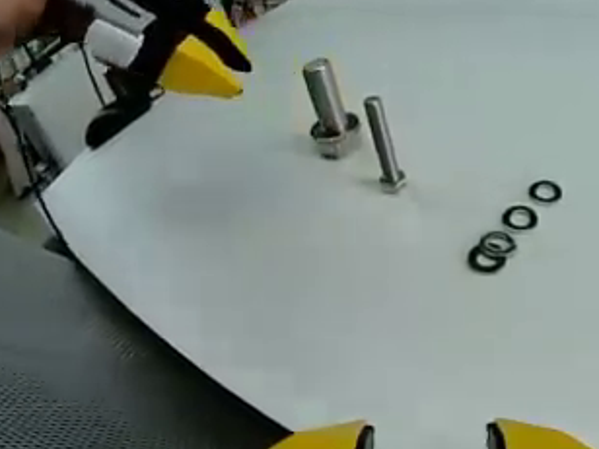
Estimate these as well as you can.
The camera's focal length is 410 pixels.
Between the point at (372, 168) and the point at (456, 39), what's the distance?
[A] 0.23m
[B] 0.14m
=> A
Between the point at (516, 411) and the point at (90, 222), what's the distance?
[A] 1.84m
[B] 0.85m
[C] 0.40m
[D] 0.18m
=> C
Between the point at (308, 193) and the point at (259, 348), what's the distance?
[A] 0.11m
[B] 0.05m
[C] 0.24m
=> A
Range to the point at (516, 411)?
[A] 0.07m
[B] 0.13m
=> B
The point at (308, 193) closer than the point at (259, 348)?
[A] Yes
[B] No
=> B
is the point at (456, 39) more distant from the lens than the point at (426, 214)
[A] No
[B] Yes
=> B
